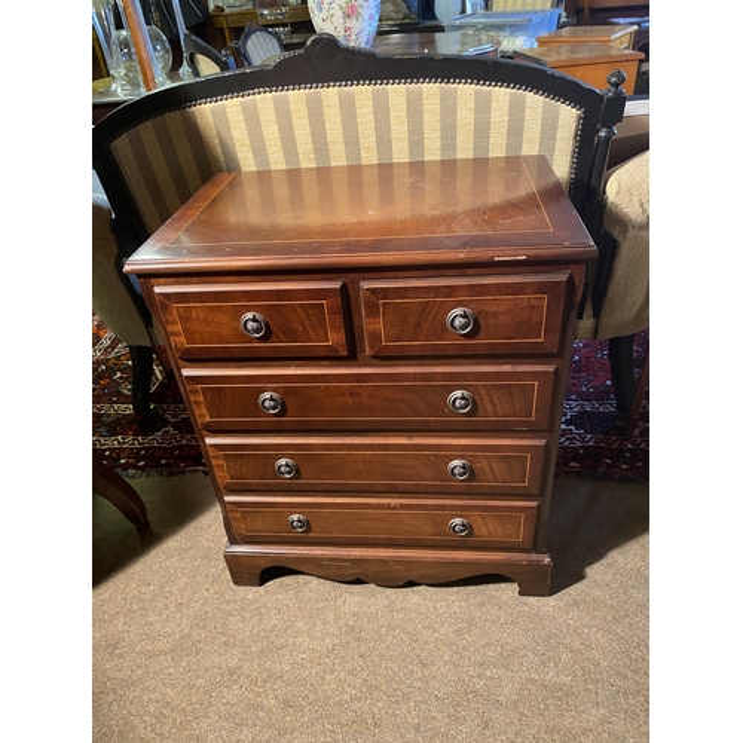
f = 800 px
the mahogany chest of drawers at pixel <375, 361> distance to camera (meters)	1.353
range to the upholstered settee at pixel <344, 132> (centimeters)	158.0
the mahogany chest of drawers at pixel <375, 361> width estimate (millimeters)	747
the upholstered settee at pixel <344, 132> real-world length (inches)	40.7
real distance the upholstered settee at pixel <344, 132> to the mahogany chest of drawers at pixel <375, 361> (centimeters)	51.2
